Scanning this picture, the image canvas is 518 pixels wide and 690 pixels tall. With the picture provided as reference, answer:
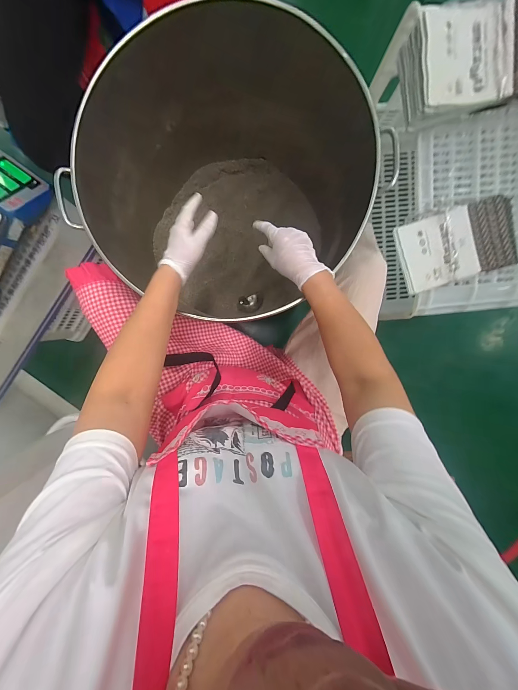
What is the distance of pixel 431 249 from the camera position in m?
0.561

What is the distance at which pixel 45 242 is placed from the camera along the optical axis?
619 millimetres

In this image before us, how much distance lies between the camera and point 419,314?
2.003 ft

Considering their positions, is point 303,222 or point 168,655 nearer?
point 168,655

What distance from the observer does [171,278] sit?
40.6 centimetres

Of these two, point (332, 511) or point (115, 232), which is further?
point (115, 232)

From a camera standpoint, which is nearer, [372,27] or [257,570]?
[257,570]

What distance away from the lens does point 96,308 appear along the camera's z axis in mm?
506

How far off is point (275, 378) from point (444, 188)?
0.533 m

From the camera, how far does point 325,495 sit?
0.217 meters

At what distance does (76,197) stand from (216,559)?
576 mm

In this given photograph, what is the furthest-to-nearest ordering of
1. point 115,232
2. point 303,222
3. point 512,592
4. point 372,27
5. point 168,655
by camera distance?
point 372,27 → point 303,222 → point 115,232 → point 512,592 → point 168,655

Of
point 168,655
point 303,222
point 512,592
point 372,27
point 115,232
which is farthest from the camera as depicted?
point 372,27

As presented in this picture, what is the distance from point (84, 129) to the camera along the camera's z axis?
0.455m

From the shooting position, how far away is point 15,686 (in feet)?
0.405

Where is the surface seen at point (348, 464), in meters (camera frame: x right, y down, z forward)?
(0.091, 0.123, 0.263)

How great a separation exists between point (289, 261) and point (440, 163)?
422 millimetres

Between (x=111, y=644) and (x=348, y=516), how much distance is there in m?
0.175

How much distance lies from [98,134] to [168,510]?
2.068ft

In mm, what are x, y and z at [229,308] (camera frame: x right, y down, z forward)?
(-93, -108, 797)

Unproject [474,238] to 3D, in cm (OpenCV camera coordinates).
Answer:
(44.6, -21.9, 56.9)

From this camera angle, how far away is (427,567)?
17.4 centimetres

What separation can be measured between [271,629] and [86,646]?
0.359 ft
